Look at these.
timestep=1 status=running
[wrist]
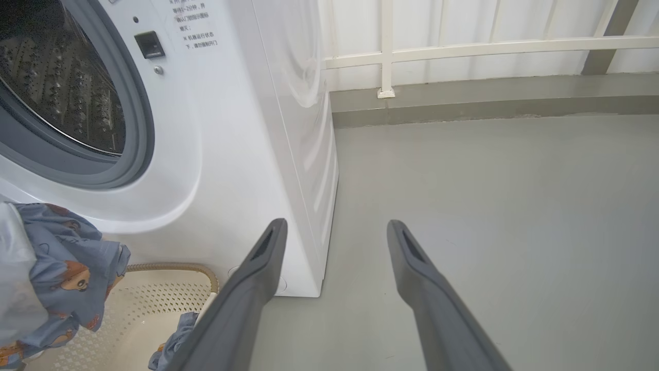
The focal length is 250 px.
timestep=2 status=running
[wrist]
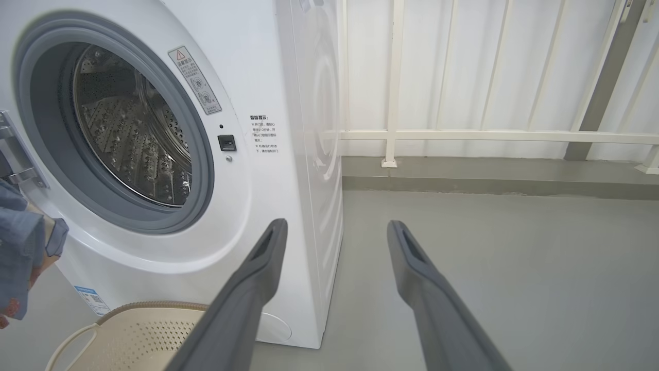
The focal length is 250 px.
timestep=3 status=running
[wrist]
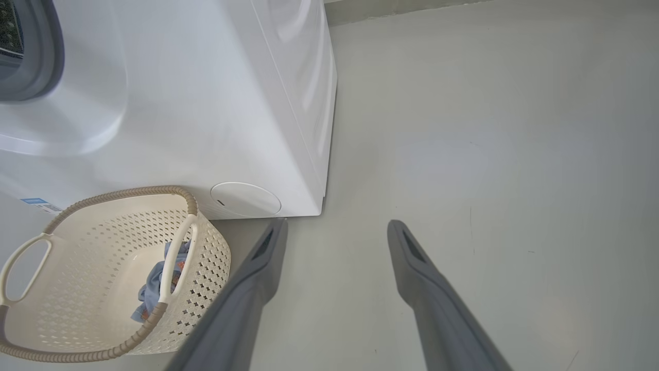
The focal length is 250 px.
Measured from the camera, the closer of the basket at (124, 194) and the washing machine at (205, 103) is the washing machine.
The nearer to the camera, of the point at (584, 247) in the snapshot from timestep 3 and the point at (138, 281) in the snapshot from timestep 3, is the point at (584, 247) in the snapshot from timestep 3.
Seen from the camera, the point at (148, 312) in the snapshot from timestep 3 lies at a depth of 320 mm.
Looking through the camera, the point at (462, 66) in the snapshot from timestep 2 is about 987 mm away.
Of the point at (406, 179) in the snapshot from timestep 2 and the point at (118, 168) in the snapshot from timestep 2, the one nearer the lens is the point at (118, 168) in the snapshot from timestep 2.
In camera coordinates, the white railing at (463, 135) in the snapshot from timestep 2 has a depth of 1053 mm.
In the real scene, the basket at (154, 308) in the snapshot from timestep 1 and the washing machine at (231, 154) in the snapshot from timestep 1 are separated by 426 mm, point to point.
